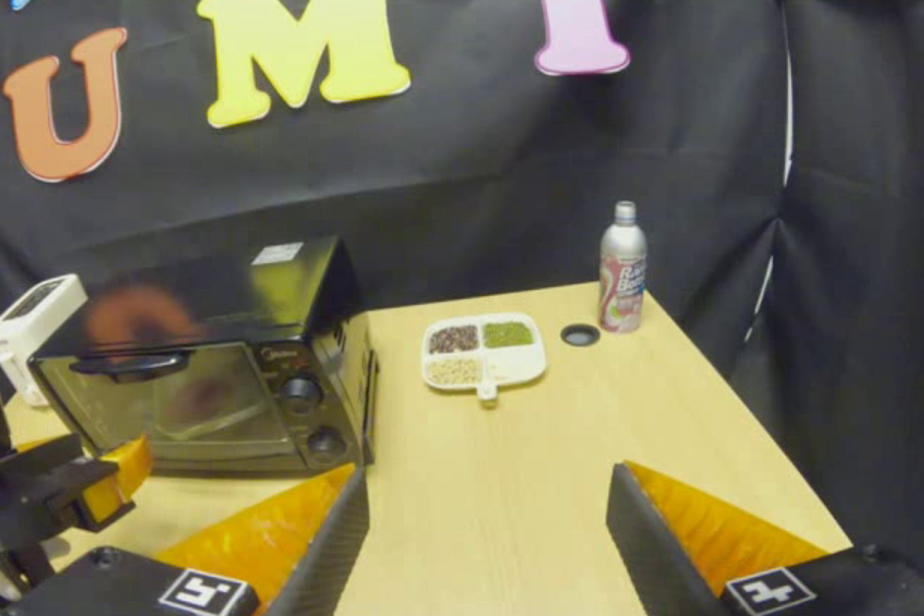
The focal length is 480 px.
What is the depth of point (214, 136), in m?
0.650
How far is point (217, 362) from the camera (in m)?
0.358
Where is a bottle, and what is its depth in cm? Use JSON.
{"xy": [625, 244], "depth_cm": 60.0}
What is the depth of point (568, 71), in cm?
68.3
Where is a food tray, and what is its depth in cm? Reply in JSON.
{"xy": [506, 364], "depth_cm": 58.9}
